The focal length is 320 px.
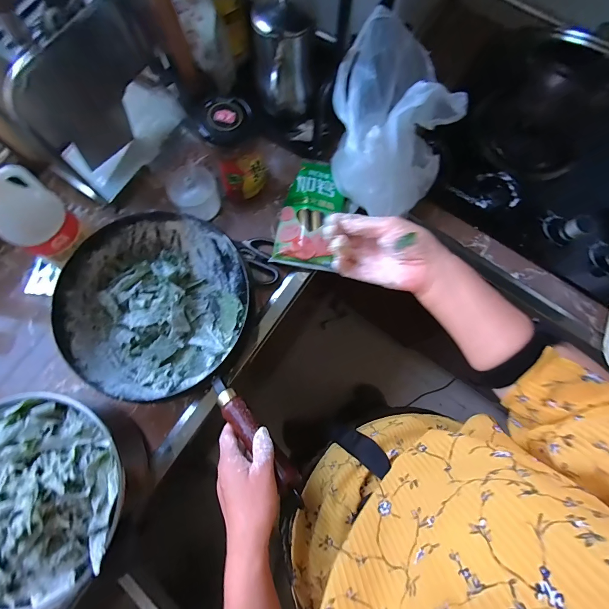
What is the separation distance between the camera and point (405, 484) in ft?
1.00

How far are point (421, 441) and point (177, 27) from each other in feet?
2.09

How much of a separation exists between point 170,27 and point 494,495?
2.203ft

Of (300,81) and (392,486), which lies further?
(300,81)

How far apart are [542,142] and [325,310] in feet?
2.92

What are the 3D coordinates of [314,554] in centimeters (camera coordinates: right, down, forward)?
(1.1, 27.1, 35.2)

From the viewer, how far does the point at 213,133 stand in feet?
1.48

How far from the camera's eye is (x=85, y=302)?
50.2cm

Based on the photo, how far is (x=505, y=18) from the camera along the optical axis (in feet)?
2.15

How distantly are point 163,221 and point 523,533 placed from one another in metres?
0.54

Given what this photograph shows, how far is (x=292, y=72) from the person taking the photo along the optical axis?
0.55m

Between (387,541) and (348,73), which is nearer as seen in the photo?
(387,541)

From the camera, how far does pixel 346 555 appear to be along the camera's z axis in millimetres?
262

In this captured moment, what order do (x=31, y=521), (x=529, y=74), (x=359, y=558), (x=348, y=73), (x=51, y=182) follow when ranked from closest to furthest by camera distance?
(x=359, y=558) → (x=31, y=521) → (x=348, y=73) → (x=529, y=74) → (x=51, y=182)

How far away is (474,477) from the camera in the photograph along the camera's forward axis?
0.786 feet

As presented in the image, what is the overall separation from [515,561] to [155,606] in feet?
1.88

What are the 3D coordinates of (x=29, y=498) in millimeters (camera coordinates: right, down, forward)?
(-304, 215, 359)

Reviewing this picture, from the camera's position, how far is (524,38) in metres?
0.52

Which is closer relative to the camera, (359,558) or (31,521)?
(359,558)

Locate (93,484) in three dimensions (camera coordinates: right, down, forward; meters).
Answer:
(-0.262, 0.223, 0.403)

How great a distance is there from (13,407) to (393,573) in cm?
47.3

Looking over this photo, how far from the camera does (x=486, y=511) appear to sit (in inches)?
8.45

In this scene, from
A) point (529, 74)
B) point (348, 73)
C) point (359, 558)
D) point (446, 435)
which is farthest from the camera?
point (529, 74)
